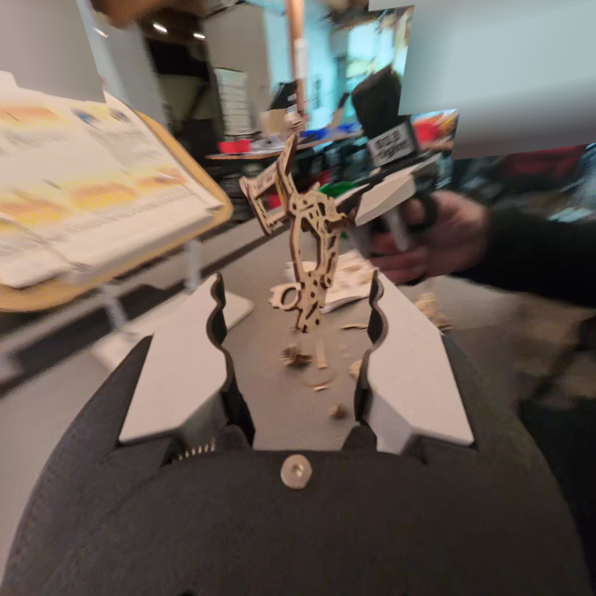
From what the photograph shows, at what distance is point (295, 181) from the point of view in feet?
9.657

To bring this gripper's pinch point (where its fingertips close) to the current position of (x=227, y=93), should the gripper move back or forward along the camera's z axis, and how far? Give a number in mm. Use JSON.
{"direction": "forward", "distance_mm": 1360}

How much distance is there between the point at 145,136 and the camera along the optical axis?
40.0 cm

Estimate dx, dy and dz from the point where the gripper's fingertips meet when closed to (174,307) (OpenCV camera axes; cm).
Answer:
(-24.2, 3.5, 33.8)

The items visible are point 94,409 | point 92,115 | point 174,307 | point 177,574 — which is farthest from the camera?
point 174,307

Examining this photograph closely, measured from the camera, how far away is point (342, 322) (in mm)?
415

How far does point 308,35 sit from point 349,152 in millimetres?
2915

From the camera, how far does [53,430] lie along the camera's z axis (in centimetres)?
30.9

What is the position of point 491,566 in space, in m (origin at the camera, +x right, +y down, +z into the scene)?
(0.030, 0.041, 0.038)

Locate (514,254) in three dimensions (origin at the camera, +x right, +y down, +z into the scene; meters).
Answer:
(0.247, -0.050, 0.285)

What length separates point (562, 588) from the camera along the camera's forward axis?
3.9cm

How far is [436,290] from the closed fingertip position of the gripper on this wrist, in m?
0.398

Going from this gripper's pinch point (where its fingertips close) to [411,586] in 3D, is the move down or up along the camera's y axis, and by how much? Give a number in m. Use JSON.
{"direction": "down", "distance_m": 0.058}

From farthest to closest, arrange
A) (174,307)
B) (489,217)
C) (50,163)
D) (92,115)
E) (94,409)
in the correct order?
(174,307) → (92,115) → (50,163) → (489,217) → (94,409)

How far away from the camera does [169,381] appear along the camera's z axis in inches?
2.81

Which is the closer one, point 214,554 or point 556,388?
point 214,554

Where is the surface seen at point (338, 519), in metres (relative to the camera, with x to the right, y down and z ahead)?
(0.007, 0.038, 0.043)

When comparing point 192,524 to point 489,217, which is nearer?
point 192,524

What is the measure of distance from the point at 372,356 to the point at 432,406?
0.067 ft

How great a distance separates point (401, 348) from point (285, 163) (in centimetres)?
12.0

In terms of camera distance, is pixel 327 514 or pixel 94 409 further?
pixel 94 409

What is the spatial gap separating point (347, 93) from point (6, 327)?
4189mm

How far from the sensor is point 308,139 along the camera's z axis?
3.025 meters

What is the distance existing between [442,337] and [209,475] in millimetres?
80

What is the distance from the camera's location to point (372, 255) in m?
0.262

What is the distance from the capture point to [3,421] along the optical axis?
0.325 metres

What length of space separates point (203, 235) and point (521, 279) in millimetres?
2897
